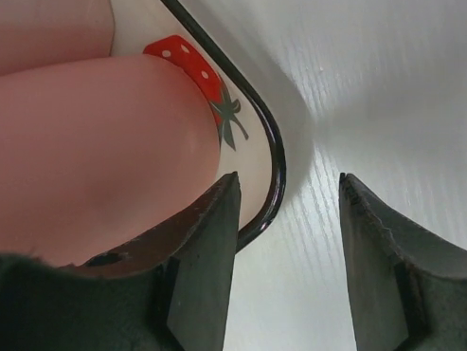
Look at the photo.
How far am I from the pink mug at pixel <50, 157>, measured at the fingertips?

Around 7.8 cm.

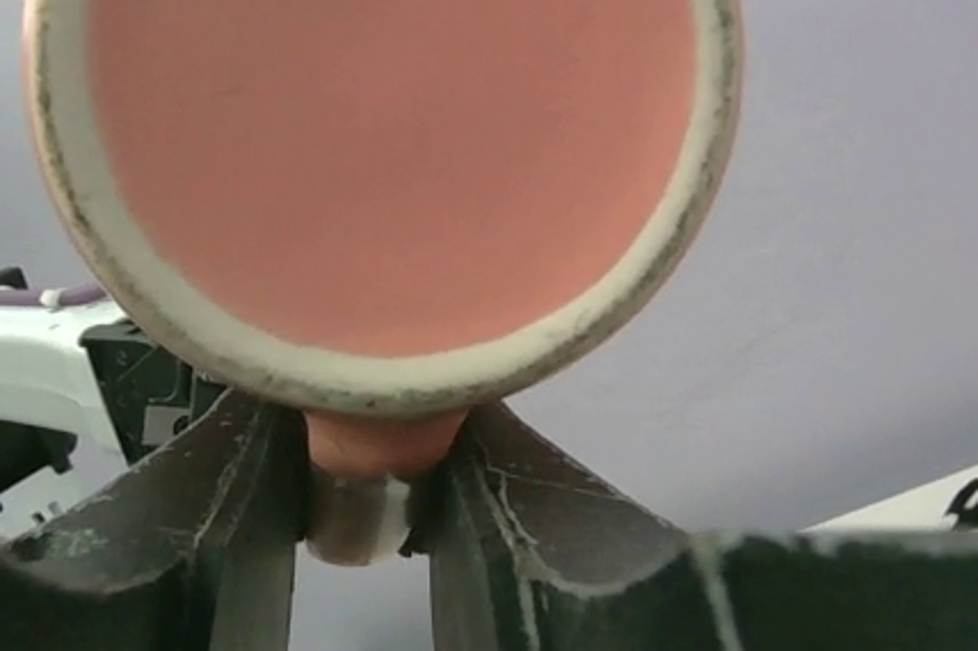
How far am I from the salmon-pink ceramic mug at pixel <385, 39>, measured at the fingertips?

Around 7.6 cm.

